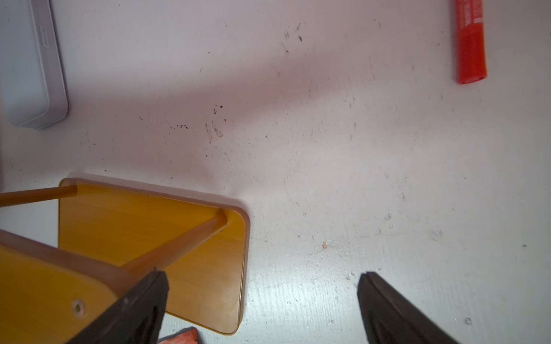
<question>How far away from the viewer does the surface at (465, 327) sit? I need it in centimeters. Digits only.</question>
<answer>18</answer>
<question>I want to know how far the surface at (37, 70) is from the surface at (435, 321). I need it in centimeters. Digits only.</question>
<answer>54</answer>
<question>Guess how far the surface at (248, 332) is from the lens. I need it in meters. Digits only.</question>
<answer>0.23</answer>
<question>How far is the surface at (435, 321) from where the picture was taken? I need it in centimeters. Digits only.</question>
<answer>19</answer>
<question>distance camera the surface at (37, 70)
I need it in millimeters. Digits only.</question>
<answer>256</answer>
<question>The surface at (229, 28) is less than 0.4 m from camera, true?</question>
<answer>yep</answer>
